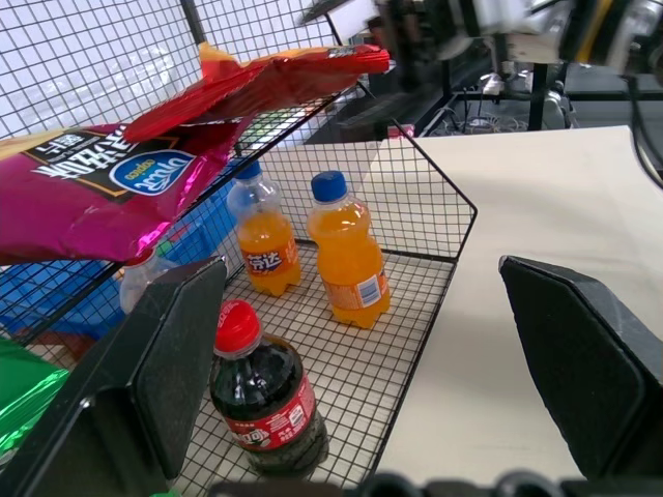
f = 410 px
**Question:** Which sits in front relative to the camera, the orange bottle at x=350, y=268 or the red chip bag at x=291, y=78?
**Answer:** The red chip bag.

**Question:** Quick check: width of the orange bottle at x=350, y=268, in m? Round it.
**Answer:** About 0.05 m.

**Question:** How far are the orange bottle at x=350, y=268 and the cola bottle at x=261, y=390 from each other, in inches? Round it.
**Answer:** About 6 in.

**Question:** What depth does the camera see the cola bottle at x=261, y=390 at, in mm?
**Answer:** About 241 mm.

